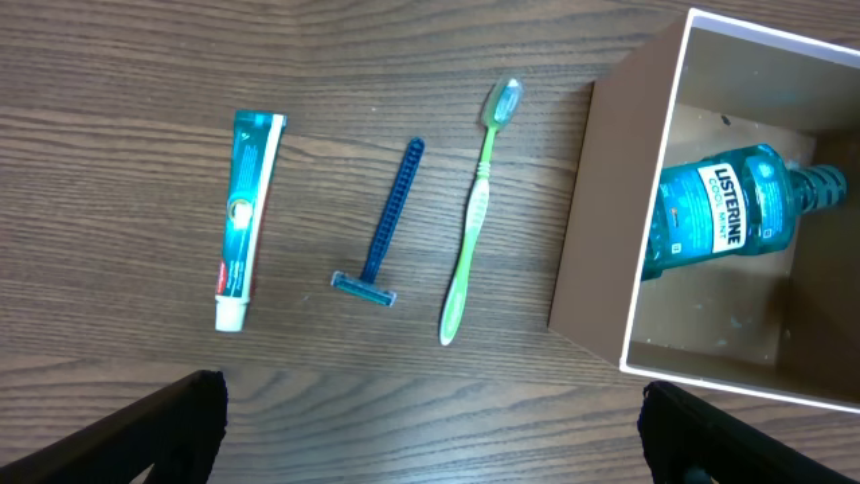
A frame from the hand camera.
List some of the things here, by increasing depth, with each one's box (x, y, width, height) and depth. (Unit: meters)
blue mouthwash bottle: [642, 144, 205, 136]; 0.283 m
toothpaste tube: [215, 110, 71, 222]; 0.285 m
green toothbrush: [439, 78, 85, 268]; 0.291 m
cardboard box: [550, 9, 310, 404]; 0.327 m

